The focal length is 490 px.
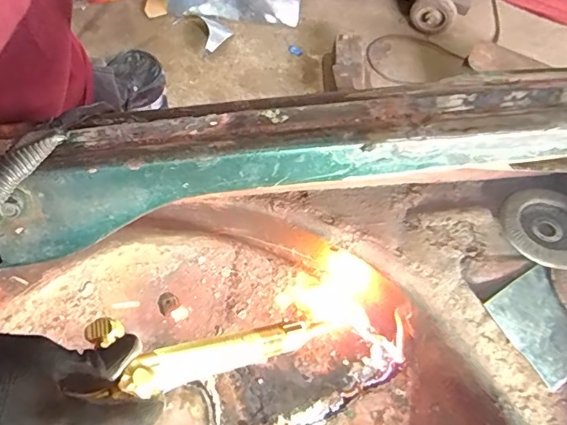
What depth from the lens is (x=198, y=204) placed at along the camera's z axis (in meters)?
0.507

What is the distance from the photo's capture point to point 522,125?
0.267m

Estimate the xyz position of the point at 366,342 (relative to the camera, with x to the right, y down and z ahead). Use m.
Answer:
(0.093, 0.150, 0.590)

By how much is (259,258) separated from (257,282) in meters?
0.030

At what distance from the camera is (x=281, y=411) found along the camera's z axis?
0.562 meters

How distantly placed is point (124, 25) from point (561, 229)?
5.335 ft

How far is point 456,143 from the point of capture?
0.264 metres

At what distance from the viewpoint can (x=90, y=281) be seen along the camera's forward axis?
57.6cm

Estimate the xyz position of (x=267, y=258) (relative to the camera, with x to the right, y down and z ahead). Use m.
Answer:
(-0.022, 0.055, 0.598)

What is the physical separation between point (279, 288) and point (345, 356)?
0.108m

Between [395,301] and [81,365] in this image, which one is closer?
[81,365]

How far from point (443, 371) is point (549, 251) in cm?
15.8

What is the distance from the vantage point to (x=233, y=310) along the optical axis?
59.6 cm

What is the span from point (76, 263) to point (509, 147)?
18.34 inches

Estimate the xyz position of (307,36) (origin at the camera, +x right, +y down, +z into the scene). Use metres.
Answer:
(0.081, -0.642, 1.768)

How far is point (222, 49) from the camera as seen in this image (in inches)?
67.27

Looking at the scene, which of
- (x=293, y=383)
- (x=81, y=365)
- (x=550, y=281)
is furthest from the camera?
(x=293, y=383)

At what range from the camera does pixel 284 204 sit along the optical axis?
507mm

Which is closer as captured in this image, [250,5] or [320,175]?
[320,175]

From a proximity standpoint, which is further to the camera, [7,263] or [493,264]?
[493,264]

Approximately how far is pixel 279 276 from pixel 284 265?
0.015 meters

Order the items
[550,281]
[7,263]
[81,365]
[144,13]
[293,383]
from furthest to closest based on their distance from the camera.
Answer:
[144,13] > [293,383] > [550,281] > [81,365] > [7,263]

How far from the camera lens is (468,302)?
486mm
